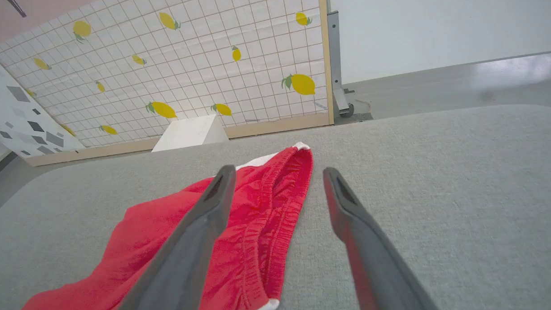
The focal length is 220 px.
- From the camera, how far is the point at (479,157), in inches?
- 10.2 inches
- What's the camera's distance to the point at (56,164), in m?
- 1.219 metres
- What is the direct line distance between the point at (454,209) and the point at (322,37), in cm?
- 61.2 centimetres
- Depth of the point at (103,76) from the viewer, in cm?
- 81.7 centimetres
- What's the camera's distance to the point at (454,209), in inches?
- 8.7 inches
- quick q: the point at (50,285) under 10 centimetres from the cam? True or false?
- false
